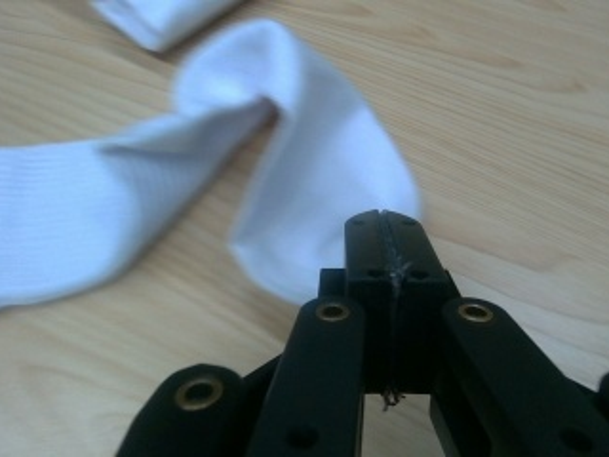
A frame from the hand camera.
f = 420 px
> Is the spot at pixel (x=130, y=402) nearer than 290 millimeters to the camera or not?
yes
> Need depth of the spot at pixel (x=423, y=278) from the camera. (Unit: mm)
76
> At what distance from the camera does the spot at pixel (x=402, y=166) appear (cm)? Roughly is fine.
17
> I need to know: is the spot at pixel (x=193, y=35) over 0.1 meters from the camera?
yes
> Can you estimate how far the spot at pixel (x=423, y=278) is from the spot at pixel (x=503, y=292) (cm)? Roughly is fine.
9
